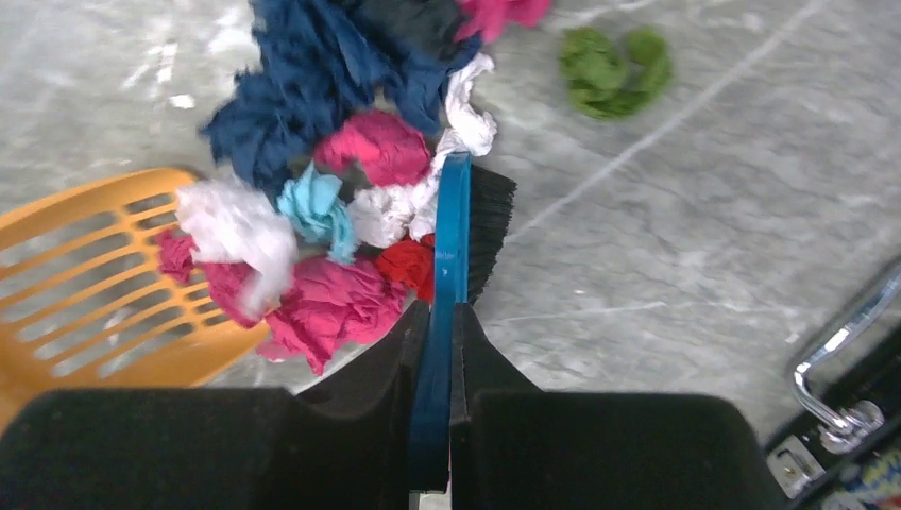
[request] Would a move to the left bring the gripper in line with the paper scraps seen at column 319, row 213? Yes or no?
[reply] yes
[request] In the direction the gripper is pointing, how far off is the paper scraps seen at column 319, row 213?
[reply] approx. 5.6 cm
